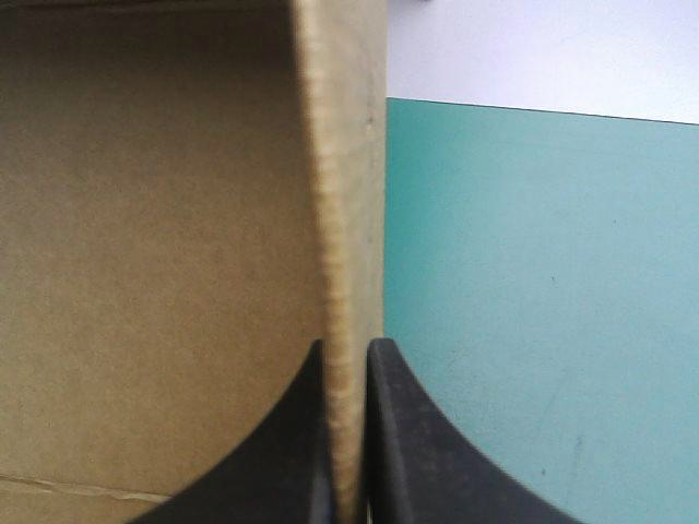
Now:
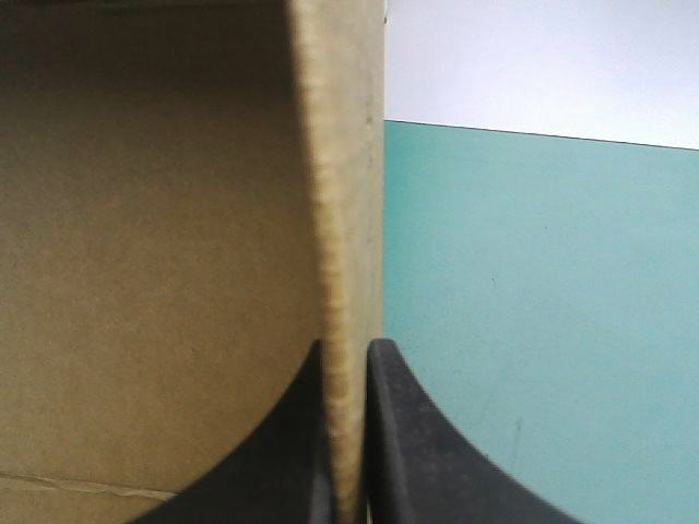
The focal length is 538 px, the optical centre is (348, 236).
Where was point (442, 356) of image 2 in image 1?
[494, 362]
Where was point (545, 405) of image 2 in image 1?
[610, 420]
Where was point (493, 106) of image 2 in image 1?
[551, 85]
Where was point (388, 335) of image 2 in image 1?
[434, 338]
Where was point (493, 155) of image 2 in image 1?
[551, 140]
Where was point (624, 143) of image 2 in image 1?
out of view
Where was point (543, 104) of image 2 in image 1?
[608, 81]
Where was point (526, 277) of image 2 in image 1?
[589, 276]
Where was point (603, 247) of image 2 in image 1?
[678, 242]
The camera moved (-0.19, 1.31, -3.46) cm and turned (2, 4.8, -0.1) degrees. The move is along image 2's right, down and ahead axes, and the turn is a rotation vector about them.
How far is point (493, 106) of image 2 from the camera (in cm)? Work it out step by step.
Match in image 1: (551, 85)
Lens distortion: small
With the camera's turn undone = (551, 85) rotated by (-2, -4.8, 0.1) degrees = (500, 109)
Parallax in x = 500 - 493 = 7 px, too small to triangulate
Depth by eye ~ 69.2 cm
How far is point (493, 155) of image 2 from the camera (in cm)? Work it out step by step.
Match in image 1: (551, 140)
Lens distortion: small
With the camera's turn undone = (551, 140) rotated by (-2, -4.8, 0.1) degrees = (500, 162)
Parallax in x = 500 - 493 = 7 px, too small to triangulate
Depth by eye ~ 64.9 cm
